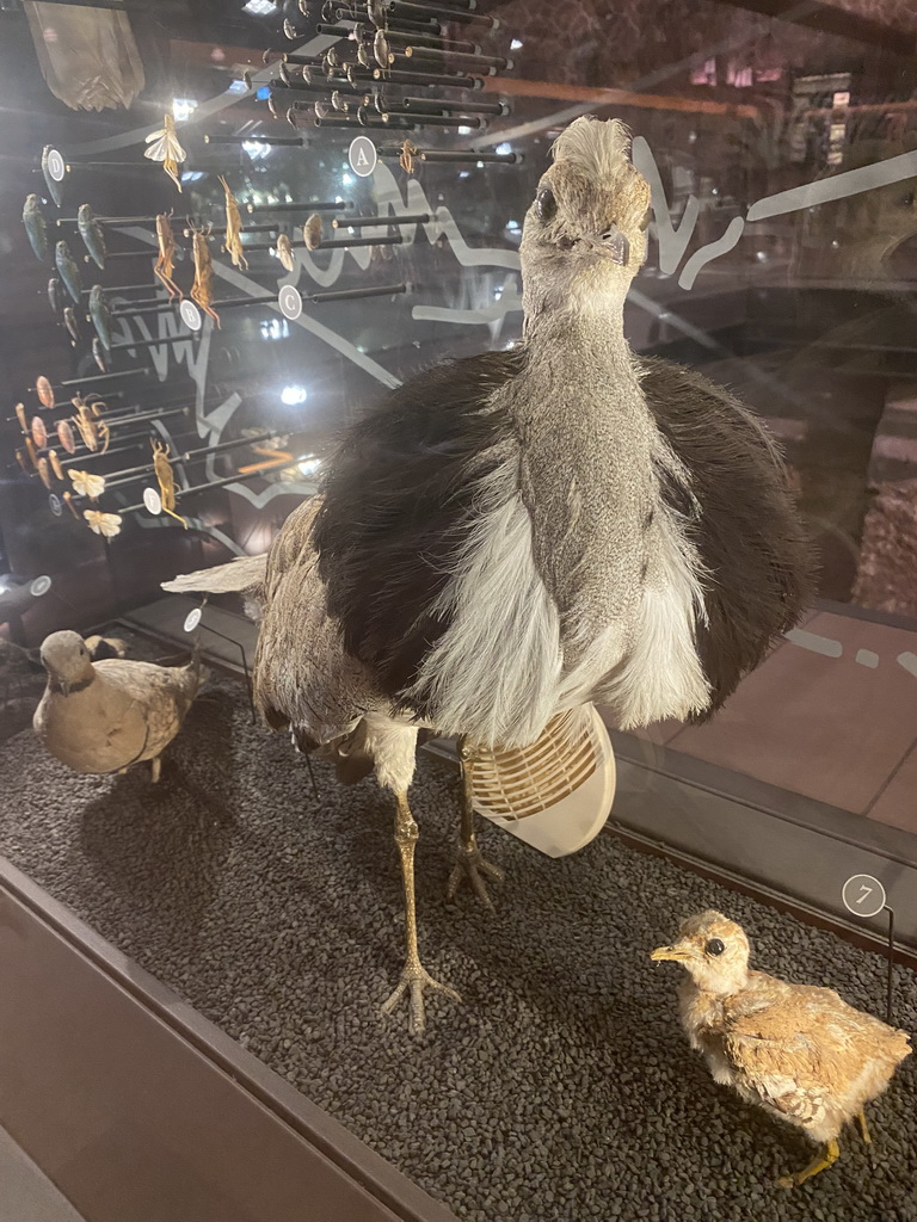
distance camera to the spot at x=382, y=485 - 0.754m
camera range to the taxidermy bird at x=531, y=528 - 0.721m
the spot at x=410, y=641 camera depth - 0.755m
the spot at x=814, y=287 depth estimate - 0.853m
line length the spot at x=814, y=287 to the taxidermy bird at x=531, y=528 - 0.332m
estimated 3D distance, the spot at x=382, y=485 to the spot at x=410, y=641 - 0.110m
